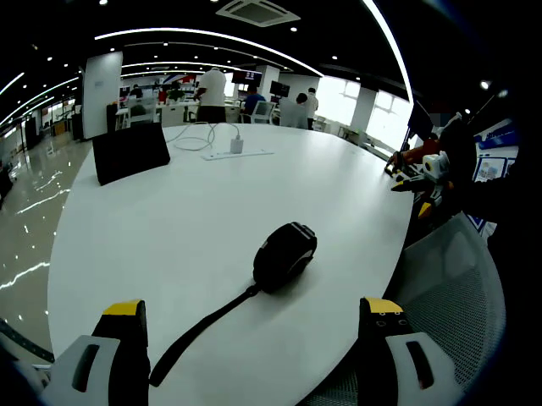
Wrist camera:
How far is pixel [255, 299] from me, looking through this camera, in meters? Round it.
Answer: 0.22 meters, roughly.
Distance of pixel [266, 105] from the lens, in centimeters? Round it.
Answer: Its depth is about 266 centimeters.
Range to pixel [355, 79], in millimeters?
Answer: About 3614 millimeters.
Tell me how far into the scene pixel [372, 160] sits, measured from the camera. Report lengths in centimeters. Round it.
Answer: I'd estimate 119 centimeters.
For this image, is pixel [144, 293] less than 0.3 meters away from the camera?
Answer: Yes.
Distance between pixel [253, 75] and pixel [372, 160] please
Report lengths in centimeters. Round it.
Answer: Just about 321 centimeters.
